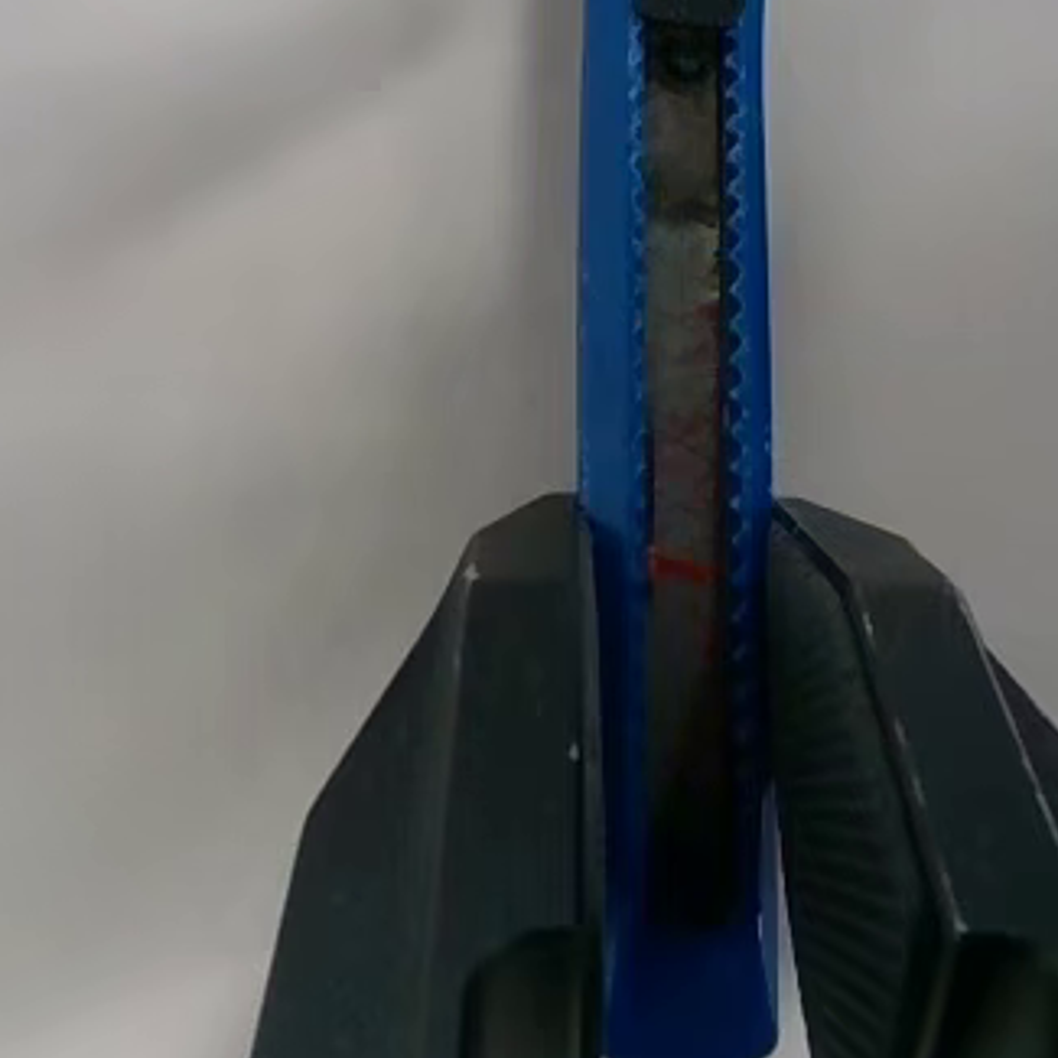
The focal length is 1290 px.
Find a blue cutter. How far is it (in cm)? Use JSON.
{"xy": [672, 164], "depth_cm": 10.2}
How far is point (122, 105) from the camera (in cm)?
11.8
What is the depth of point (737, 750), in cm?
9.1
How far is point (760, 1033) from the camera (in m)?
0.089
